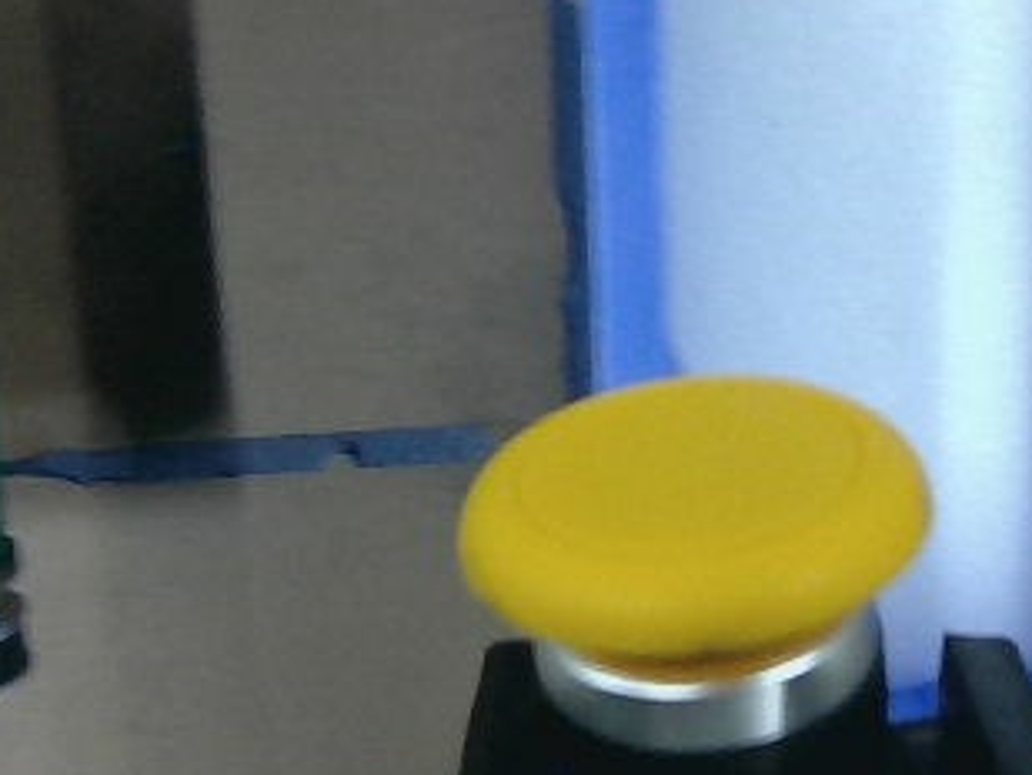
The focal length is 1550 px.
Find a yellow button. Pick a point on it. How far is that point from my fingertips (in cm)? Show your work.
Where the fingertips would meet: at (748, 733), depth ≈ 16.0 cm
Yellow button: at (699, 526), depth ≈ 14.3 cm
Ahead = object depth - fingertip depth = 14.3 - 16.0 = -1.7 cm
Right of the fingertips ≈ -0.6 cm
Down from the fingertips ≈ -2.5 cm
Straight-line distance = sqrt(ahead^2 + right^2 + down^2) = sqrt((-1.7)^2 + (-0.6)^2 + (-2.5)^2) = 3.1 cm
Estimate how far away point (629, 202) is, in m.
0.24
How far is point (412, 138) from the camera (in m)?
0.38
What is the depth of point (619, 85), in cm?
23.7
